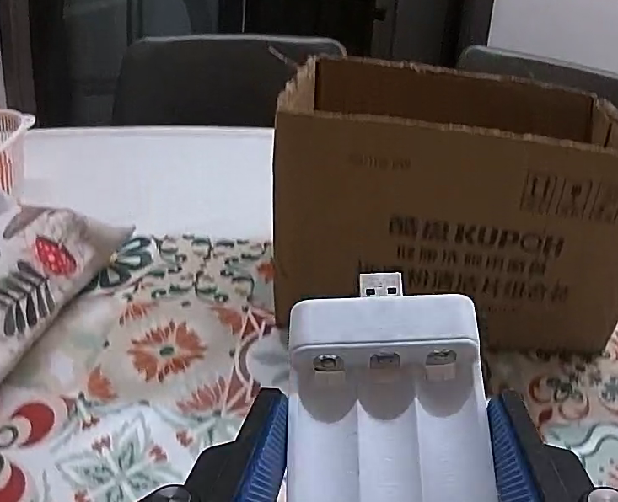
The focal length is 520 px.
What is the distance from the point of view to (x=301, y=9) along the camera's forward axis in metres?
3.120

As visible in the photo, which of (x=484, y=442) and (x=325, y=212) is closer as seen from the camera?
(x=484, y=442)

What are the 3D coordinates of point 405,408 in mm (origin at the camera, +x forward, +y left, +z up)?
(112, -21, -36)

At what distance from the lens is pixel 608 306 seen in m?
0.287

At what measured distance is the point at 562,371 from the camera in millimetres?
305

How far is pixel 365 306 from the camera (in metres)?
0.122

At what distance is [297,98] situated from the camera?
30.0cm

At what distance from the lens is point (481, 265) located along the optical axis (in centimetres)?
28.7

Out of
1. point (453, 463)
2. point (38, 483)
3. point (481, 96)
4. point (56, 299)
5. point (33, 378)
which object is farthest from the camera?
point (481, 96)

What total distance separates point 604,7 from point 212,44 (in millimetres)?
1176

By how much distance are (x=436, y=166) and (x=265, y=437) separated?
195mm

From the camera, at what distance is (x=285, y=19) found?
124.46 inches

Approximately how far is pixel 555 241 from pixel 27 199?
0.513 m

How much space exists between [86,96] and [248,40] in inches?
45.81

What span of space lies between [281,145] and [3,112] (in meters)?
0.476

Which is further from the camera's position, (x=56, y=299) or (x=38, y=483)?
(x=56, y=299)

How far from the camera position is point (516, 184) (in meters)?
0.256

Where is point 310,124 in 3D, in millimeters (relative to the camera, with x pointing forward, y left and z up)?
(261, 0, 65)

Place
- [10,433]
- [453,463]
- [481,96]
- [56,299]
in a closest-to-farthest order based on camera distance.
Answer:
[453,463]
[10,433]
[56,299]
[481,96]

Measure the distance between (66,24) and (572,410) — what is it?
1797 mm

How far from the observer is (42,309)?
31.1 cm

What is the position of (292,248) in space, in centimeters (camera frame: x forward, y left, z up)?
(30.4, 0.9, 0.1)
